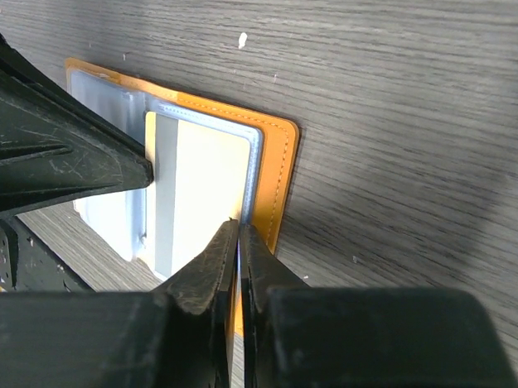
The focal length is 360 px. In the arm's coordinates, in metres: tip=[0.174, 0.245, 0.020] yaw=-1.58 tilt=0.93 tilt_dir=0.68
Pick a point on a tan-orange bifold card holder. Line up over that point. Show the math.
Tan-orange bifold card holder: pixel (279, 129)
Where the gripper would land: (250, 225)
Offset right in the image ≈ 0.018 m
Offset up in the image ≈ 0.042 m
Image right, in the arm's axes = (cos(yaw), sin(yaw)) = (cos(-1.58), sin(-1.58)) = (-0.009, -1.000)
Image up, in the arm's axes = (-sin(yaw), cos(yaw)) = (1.000, -0.009)
Move = offset right · image right + offset up · image up = 0.018 · (-0.009, -1.000) + 0.042 · (1.000, -0.009) = (0.042, -0.018) m
Target = tip + move = (0.174, 0.245) + (0.042, -0.018) = (0.216, 0.227) m
Distance to move = √(0.042² + (-0.018)²) = 0.046 m
Lined up already (within 0.02 m)? 0.046 ≥ 0.02, so no
